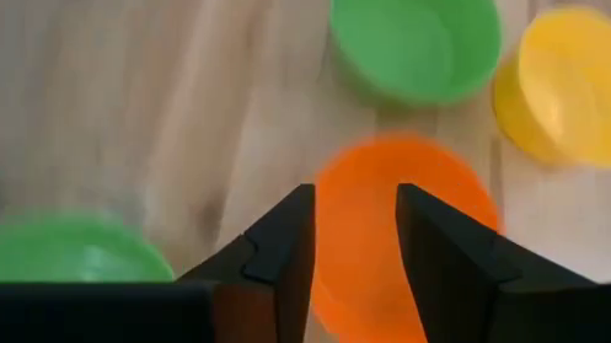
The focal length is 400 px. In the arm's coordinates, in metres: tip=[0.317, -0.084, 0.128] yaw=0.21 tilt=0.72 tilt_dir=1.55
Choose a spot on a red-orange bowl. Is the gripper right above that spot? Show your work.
Red-orange bowl: pixel (368, 225)
Where the gripper would land: (294, 245)
Offset right in the image ≈ 0.044 m
Offset up in the image ≈ 0.011 m
Image right, in the arm's axes = (cos(yaw), sin(yaw)) = (cos(0.21), sin(0.21)) = (0.978, 0.208)
Image up, in the arm's axes = (-sin(yaw), cos(yaw)) = (-0.208, 0.978)
Move = offset right × image right + offset up × image up = 0.044 × (0.978, 0.208) + 0.011 × (-0.208, 0.978) = (0.041, 0.020) m
Goal = tip + move = (0.317, -0.084) + (0.041, 0.020) = (0.358, -0.064) m
Length of the move = √(0.041² + 0.020²) = 0.046 m
Lined up (within 0.02 m)? 0.046 ≥ 0.02, so no
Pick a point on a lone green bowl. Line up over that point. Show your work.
Lone green bowl: pixel (49, 255)
Where the gripper would land: (294, 245)
Offset right in the image ≈ -0.132 m
Offset up in the image ≈ -0.008 m
Image right, in the arm's axes = (cos(yaw), sin(yaw)) = (cos(0.21), sin(0.21)) = (0.978, 0.208)
Image up, in the arm's axes = (-sin(yaw), cos(yaw)) = (-0.208, 0.978)
Move = offset right × image right + offset up × image up = -0.132 × (0.978, 0.208) + (-0.008) × (-0.208, 0.978) = (-0.127, -0.035) m
Goal = tip + move = (0.317, -0.084) + (-0.127, -0.035) = (0.190, -0.119) m
Length of the move = √((-0.127)² + (-0.035)²) = 0.132 m
Already lined up (within 0.02 m)? 0.132 ≥ 0.02, so no
